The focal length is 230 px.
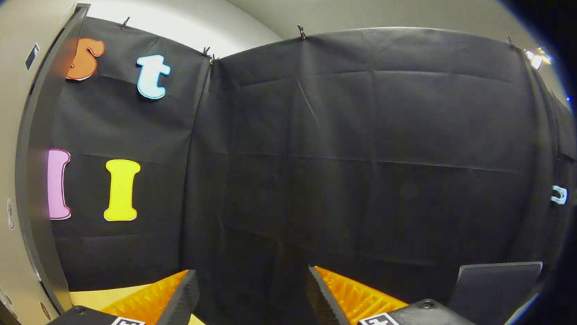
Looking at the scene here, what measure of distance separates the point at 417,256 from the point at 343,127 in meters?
0.568

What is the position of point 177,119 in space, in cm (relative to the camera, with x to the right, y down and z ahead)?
(-56.3, -26.4, 101.5)

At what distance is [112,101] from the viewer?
69.8 centimetres

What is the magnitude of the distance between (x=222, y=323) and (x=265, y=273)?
53.1cm

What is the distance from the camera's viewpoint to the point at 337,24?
1.996 m

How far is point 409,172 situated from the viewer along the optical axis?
0.651 metres

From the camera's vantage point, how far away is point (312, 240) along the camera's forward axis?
75.7 cm

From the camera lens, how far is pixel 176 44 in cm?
96.6

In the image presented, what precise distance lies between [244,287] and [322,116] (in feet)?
2.976

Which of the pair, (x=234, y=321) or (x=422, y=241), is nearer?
(x=422, y=241)

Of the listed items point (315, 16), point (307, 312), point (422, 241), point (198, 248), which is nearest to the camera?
point (422, 241)

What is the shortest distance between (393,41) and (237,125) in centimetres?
84.0

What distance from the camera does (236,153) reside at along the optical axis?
0.983 meters

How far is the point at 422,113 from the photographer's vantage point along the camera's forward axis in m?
0.651

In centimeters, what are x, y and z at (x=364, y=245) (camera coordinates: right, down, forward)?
(26.8, 30.9, 67.2)

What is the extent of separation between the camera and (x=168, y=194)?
98.3cm

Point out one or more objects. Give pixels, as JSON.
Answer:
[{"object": "grey flat panel", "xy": [493, 292]}]

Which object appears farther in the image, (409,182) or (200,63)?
(200,63)
